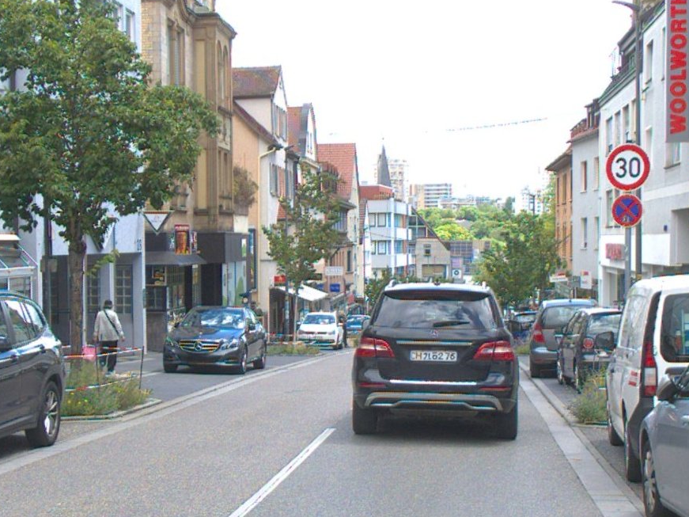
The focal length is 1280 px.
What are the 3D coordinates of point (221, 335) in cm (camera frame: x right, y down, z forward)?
(-273, 163, 2821)

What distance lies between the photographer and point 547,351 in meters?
26.9

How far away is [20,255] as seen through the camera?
27.2 meters

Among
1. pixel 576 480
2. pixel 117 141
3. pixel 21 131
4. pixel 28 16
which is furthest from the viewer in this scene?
pixel 28 16

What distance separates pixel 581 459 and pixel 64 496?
5.54 m

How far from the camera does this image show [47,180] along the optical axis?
17.8 m

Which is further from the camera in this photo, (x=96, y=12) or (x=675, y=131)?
(x=675, y=131)

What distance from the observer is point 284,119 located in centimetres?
6799

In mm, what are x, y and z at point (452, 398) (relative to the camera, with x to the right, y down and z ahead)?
(1158, 1434, 13761)

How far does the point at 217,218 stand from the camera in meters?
44.0

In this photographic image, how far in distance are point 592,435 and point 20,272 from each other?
48.7 ft

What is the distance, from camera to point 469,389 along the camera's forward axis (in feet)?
45.2

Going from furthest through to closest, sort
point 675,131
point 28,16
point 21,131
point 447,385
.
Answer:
point 675,131
point 28,16
point 21,131
point 447,385

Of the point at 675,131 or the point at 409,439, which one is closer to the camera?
the point at 409,439

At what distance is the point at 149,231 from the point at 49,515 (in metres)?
30.4

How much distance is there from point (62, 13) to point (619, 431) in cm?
1088

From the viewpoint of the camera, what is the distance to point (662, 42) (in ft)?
134

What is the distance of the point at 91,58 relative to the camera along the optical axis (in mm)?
18099

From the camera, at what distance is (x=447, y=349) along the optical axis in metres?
13.9

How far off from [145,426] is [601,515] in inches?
324

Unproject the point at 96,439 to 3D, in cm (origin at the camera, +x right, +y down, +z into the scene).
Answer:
(-293, 203, 1491)

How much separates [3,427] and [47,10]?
26.3ft
